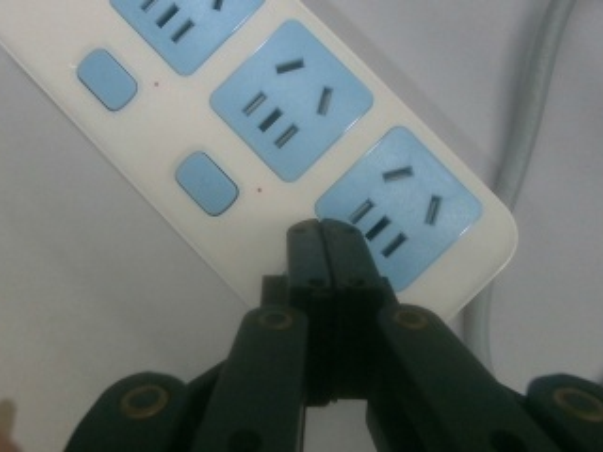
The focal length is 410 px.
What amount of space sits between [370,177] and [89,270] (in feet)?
0.341

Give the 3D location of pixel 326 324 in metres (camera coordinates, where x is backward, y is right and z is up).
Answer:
(-0.078, 0.005, -0.019)

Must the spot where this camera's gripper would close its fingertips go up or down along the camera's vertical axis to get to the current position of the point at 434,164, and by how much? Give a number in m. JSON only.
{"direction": "up", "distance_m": 0.023}

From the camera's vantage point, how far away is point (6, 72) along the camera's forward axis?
14.4 cm

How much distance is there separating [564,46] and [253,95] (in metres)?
0.108

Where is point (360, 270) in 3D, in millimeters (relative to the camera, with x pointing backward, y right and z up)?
(-80, 11, -9)

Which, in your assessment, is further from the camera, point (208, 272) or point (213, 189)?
point (208, 272)

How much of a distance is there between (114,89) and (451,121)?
0.108 metres

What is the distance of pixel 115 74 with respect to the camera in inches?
4.51

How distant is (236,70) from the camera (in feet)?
0.374

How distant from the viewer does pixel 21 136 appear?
144 mm

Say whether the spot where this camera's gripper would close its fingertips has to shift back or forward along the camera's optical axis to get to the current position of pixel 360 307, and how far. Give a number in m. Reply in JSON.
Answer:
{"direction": "back", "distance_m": 0.035}

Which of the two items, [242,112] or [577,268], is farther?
[577,268]

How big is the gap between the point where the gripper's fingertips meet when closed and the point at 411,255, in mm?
26

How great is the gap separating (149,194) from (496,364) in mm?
126

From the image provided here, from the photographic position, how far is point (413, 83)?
14.2 cm

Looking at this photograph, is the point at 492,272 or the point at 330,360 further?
the point at 492,272

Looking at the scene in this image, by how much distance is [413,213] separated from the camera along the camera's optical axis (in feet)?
0.371

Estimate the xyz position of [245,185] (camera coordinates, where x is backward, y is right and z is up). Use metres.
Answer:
(-0.114, -0.016, 0.011)

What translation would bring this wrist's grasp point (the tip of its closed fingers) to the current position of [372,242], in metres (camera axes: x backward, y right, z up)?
(-0.001, 0.015, 0.002)

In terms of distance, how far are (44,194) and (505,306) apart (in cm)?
16.7

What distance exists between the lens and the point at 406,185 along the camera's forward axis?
113mm

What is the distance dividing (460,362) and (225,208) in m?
0.073

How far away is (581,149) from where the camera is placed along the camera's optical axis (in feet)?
0.463

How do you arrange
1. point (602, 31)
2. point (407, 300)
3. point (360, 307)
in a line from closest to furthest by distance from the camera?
1. point (360, 307)
2. point (407, 300)
3. point (602, 31)

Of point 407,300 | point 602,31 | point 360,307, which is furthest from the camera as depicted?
point 602,31

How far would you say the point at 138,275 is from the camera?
143mm
